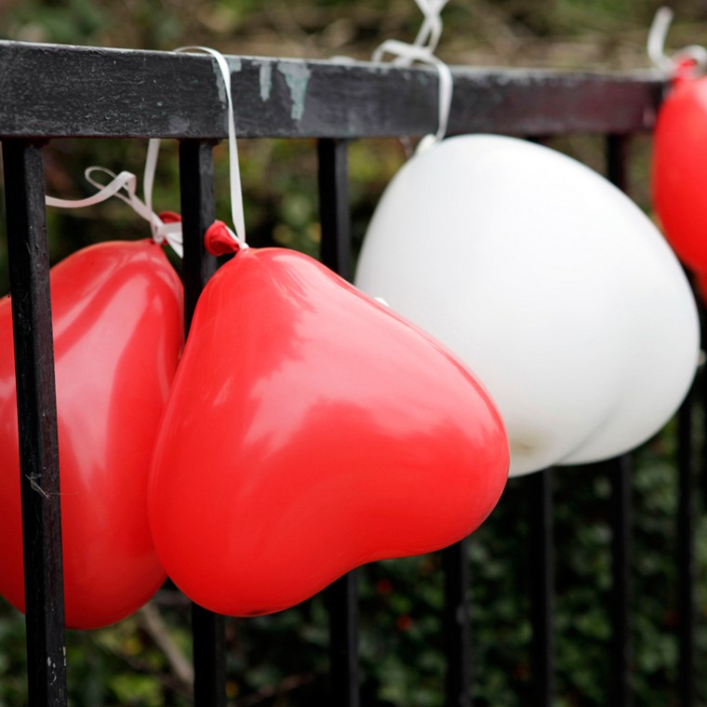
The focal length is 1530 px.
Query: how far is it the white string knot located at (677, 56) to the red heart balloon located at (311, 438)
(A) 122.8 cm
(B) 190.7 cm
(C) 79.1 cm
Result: (C) 79.1 cm
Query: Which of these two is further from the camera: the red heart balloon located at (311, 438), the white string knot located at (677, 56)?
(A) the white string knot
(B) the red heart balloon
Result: (A) the white string knot
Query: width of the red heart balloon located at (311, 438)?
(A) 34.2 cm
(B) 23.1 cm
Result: (B) 23.1 cm
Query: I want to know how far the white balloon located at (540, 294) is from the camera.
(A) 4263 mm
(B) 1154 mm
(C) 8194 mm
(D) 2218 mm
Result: (B) 1154 mm
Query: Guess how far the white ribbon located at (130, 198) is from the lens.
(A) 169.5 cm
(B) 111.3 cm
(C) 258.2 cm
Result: (B) 111.3 cm
